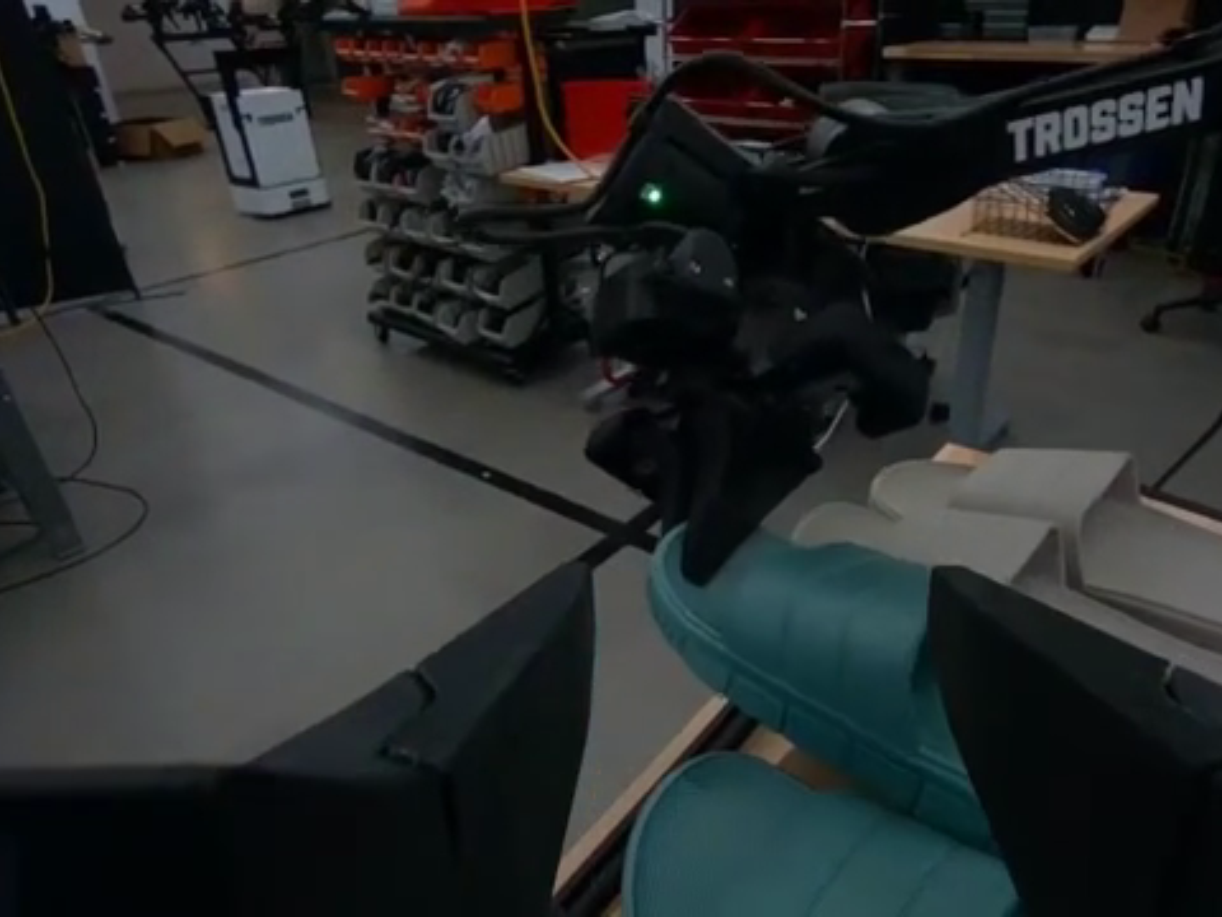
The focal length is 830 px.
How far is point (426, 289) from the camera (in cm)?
316.1
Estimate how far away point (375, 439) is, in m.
2.72
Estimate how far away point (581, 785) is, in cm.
153.4
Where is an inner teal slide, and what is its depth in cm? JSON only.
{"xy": [798, 635], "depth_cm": 29.9}
